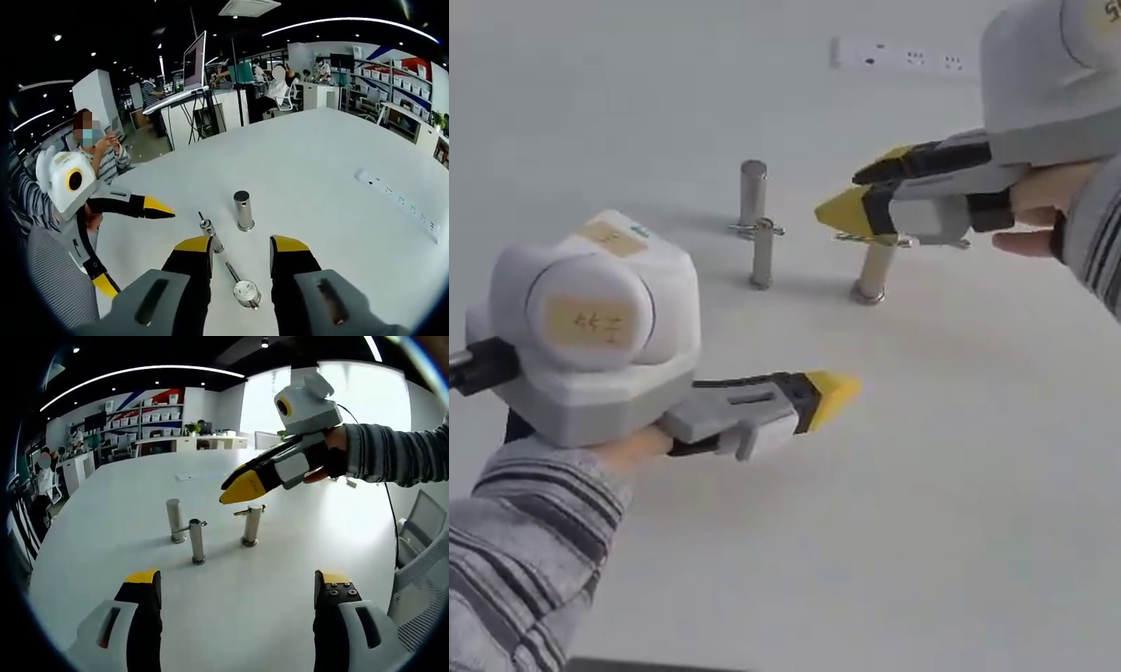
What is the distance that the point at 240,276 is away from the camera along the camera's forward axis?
15.1 centimetres

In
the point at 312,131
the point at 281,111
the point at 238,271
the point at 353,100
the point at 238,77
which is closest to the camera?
the point at 238,271

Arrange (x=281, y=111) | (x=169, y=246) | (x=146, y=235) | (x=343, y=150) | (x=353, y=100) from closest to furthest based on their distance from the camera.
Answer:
1. (x=169, y=246)
2. (x=146, y=235)
3. (x=343, y=150)
4. (x=281, y=111)
5. (x=353, y=100)

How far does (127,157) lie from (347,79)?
4446 millimetres

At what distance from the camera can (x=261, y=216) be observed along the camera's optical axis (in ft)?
0.740

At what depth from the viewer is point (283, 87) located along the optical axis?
199.2cm

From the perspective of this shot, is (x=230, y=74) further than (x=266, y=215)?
Yes

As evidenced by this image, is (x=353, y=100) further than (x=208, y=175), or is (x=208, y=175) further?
(x=353, y=100)

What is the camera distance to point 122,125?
3.719m

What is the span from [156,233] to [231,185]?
173mm

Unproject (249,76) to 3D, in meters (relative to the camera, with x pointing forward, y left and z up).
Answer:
(1.421, -0.258, 1.007)

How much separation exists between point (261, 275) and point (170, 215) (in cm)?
14.4

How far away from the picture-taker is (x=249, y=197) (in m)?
0.178

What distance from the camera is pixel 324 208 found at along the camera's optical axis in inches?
8.04

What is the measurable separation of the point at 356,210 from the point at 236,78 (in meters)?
1.686

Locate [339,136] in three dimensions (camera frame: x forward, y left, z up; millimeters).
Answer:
(404, -392, 111)

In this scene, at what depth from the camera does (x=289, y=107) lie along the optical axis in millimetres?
2152

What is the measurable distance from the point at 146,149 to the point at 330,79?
179.60 inches

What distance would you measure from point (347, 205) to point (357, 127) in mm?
511

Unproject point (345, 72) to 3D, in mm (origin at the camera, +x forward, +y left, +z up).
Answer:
(2210, -2858, 2361)

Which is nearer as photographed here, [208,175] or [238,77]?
[208,175]

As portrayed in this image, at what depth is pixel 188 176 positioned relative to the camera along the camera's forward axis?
1.170 feet

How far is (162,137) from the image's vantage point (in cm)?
306.4
